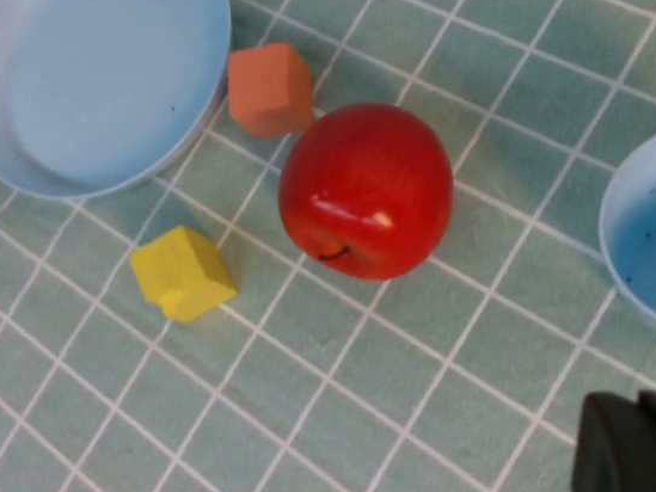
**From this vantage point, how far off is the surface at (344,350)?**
The depth is 37.9 cm.

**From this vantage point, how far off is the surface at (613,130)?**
The depth is 36.4 cm.

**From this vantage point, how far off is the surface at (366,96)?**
The depth is 40.9 cm.

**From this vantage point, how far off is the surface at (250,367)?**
The depth is 39.3 cm.

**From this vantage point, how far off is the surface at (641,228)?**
The depth is 34.3 cm.

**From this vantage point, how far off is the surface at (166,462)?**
The depth is 39.6 cm.

